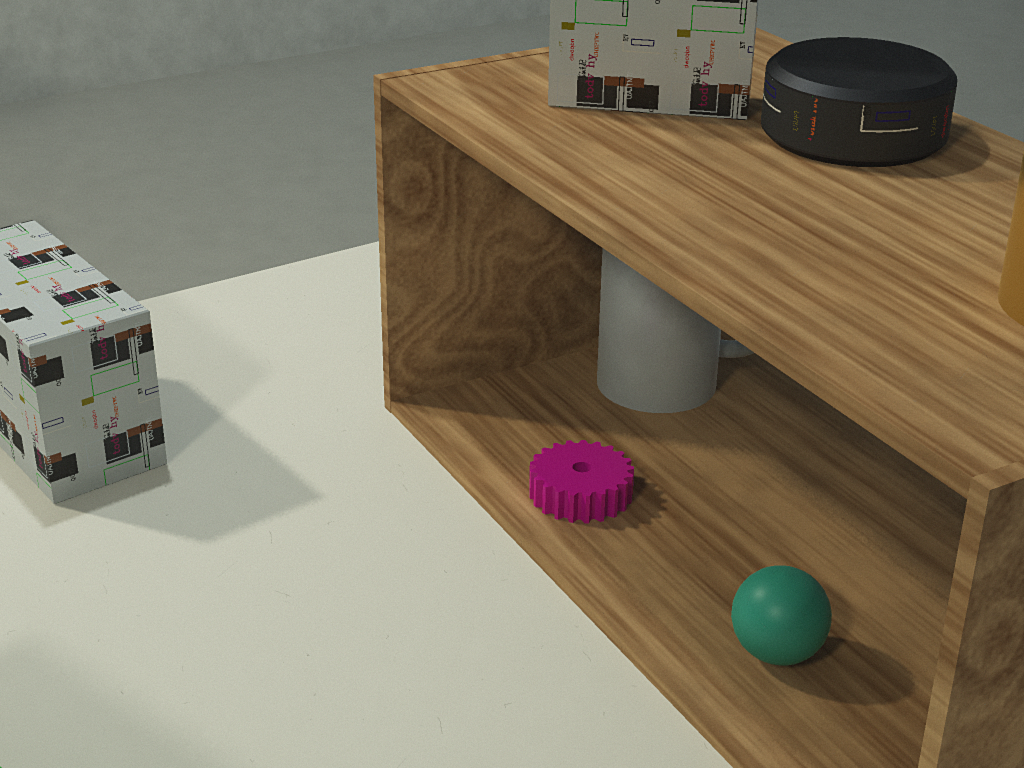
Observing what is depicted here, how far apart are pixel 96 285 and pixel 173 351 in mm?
136

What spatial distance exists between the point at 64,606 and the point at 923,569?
40.3 centimetres

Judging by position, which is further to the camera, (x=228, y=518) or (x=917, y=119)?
(x=228, y=518)

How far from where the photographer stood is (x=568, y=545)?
758mm

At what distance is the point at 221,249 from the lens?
10.425 ft

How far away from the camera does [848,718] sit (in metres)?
0.65

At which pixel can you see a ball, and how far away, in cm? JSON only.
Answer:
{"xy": [781, 615], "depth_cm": 65.7}

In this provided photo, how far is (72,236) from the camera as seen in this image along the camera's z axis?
3.23 m

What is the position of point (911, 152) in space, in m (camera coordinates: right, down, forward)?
(0.175, -0.101, 0.687)

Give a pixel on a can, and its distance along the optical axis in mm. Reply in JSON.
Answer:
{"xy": [858, 101], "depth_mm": 672}

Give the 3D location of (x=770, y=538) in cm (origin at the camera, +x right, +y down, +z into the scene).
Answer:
(12.6, 7.5, 76.5)

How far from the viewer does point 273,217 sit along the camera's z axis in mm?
3321

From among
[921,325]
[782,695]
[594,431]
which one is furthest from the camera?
[594,431]

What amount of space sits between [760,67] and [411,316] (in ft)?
0.75

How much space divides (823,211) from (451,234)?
259mm

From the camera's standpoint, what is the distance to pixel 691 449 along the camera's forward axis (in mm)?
836

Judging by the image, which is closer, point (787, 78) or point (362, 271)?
point (787, 78)

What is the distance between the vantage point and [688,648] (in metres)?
0.69

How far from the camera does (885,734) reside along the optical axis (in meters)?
0.64
